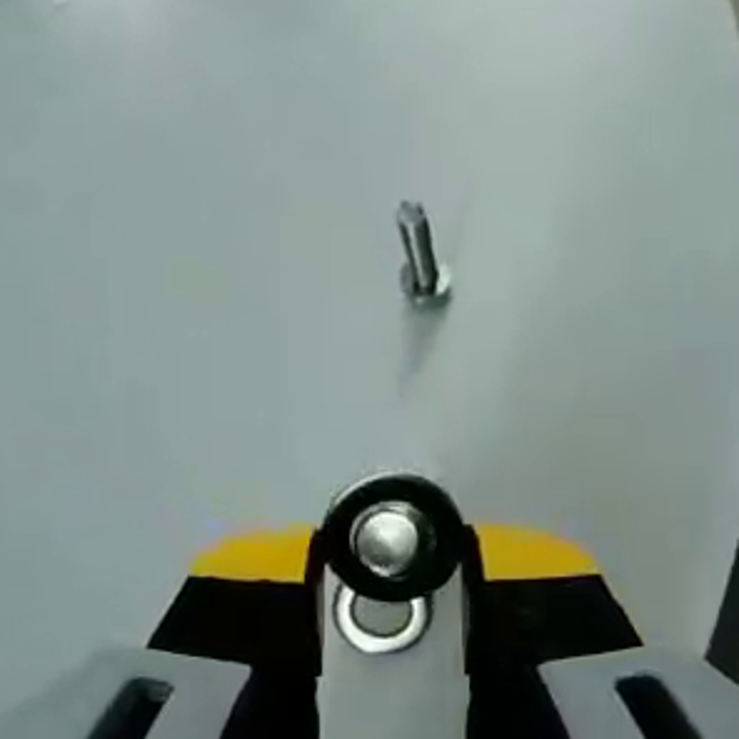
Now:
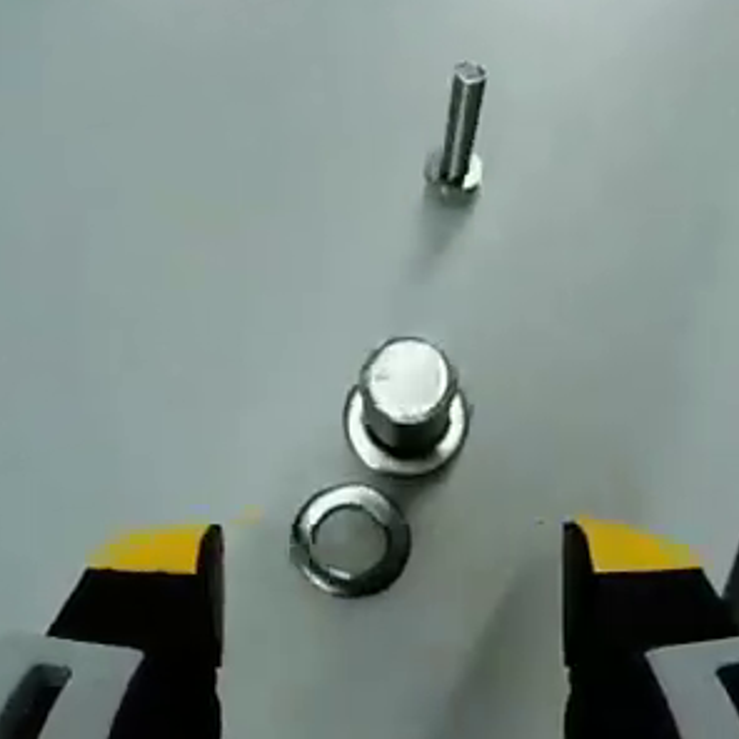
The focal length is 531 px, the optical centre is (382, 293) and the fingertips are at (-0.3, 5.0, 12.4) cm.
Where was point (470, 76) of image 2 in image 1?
[411, 217]
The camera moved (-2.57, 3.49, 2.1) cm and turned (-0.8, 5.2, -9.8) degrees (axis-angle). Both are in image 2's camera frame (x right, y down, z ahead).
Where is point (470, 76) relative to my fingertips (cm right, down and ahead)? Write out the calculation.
Same point in image 1: (411, 217)
Lens distortion: too large to triangulate
Depth by eye ≈ 13.8 cm
Right of the camera ≈ 2.5 cm
Down from the camera ≈ -6.1 cm
Offset = (right, down, depth) - fingertips = (2.5, -6.1, 13.8) - (-0.3, 5.0, 12.4) = (2.8, -11.1, 1.4) cm
Is that point where the fingertips would close? no
